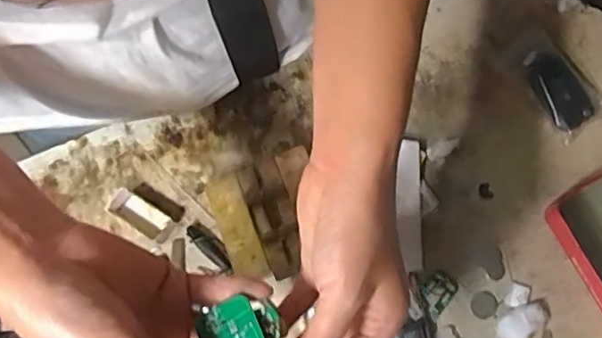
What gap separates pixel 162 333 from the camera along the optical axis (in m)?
0.308

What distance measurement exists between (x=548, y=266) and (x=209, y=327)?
255 mm

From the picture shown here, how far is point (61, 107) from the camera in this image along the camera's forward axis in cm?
39.3

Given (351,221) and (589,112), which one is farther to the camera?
(589,112)

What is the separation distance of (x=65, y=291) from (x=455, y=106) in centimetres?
31.0

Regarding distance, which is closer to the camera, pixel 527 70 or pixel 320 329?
pixel 320 329

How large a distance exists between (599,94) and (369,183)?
0.907 feet

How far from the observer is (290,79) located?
47.7 centimetres

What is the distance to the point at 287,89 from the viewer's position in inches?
18.70

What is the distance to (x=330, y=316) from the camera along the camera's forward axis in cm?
26.9

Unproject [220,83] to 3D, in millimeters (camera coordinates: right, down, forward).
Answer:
(-52, -61, 409)

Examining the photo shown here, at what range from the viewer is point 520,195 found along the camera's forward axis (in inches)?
16.88

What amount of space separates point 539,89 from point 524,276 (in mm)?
148

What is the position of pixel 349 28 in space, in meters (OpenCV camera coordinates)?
(0.025, -0.068, 0.272)

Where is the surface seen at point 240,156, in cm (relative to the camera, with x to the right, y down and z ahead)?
(-4.4, -1.1, 46.8)

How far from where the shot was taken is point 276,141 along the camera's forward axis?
467 millimetres

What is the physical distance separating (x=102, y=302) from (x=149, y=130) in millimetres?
228

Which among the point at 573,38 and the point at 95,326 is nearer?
the point at 95,326

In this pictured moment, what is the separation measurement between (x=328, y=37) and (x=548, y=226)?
0.820ft

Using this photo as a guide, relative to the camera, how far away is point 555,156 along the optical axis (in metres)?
0.426

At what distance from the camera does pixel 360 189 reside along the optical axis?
0.263m
